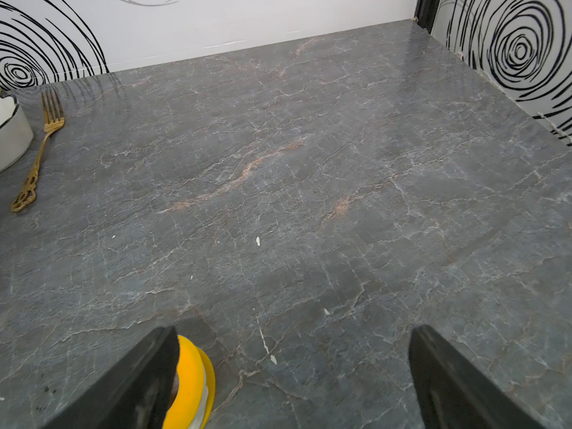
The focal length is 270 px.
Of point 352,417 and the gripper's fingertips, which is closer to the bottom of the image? point 352,417
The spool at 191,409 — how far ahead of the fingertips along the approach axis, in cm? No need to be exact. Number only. 2
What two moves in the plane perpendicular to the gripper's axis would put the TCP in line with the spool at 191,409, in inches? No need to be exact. 2 left, then 4 down
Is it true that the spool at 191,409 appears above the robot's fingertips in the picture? no
